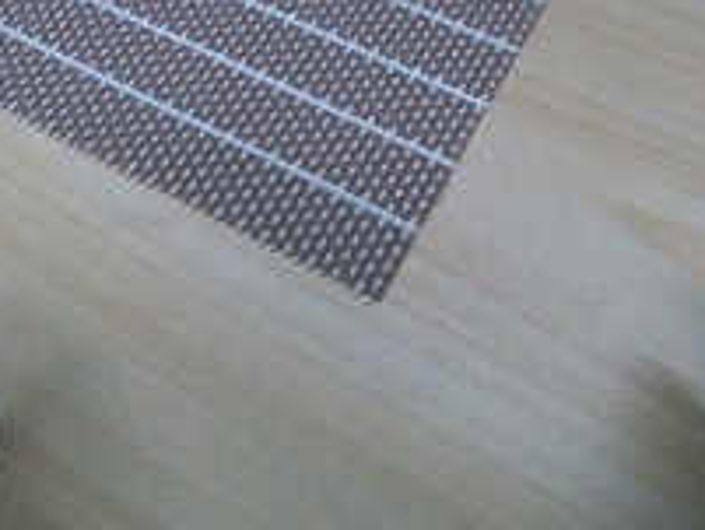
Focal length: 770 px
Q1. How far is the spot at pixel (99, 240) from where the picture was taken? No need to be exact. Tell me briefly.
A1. The depth at the spot at pixel (99, 240) is 0.11m.

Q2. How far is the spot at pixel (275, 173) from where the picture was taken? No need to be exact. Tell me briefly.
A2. The depth at the spot at pixel (275, 173) is 0.11m.

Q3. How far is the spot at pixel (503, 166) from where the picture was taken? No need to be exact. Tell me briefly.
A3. The depth at the spot at pixel (503, 166) is 0.12m.

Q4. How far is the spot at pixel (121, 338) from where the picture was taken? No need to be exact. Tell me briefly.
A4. The depth at the spot at pixel (121, 338) is 0.10m.

